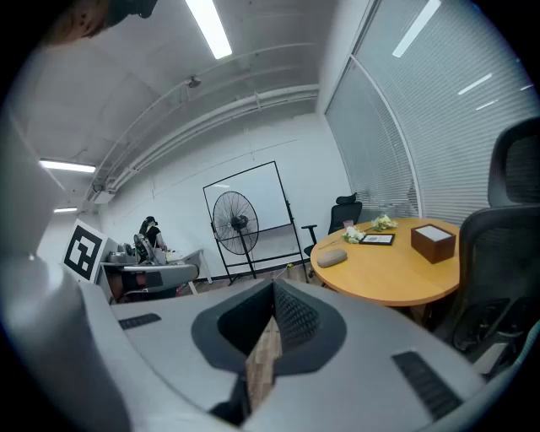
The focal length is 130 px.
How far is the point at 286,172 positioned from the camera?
2049 millimetres

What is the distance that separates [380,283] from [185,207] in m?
2.916

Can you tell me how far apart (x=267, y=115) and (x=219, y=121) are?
0.895 metres

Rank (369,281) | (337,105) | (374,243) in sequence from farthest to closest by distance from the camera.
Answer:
(337,105) > (374,243) > (369,281)

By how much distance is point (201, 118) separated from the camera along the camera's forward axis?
1.569 m

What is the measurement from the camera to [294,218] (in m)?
2.071

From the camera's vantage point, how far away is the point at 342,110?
125.3 centimetres

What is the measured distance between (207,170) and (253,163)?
0.899 metres

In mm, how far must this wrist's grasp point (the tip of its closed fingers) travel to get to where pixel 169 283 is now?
124

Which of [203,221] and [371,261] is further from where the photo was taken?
[203,221]

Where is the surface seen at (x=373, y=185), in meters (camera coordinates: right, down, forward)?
(1.179, -0.355, 1.247)

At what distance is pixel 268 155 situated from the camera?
207.0 centimetres

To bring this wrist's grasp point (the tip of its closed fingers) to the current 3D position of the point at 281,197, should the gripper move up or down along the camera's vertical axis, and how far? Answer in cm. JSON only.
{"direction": "up", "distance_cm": 29.1}

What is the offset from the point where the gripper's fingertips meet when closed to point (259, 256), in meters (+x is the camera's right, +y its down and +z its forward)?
(-0.228, 0.680, 2.069)

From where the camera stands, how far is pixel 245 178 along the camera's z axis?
1.755 meters

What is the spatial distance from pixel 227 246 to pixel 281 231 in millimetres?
912

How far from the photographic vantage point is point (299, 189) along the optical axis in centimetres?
203.2

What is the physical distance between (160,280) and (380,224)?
1130 millimetres

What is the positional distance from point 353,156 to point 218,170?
220.8cm

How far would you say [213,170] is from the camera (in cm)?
217.6

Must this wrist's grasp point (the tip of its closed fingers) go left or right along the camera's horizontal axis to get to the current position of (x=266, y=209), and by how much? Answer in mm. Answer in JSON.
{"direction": "left", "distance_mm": 84}

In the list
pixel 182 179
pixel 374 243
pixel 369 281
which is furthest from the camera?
pixel 182 179

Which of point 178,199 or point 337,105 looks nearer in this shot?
point 337,105

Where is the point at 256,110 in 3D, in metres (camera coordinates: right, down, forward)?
(-0.272, -1.716, 1.717)

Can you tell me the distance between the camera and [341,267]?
1.787 ft

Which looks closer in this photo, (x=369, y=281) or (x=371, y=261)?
(x=369, y=281)

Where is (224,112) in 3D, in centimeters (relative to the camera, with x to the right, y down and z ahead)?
(-77.8, -164.1, 163.3)
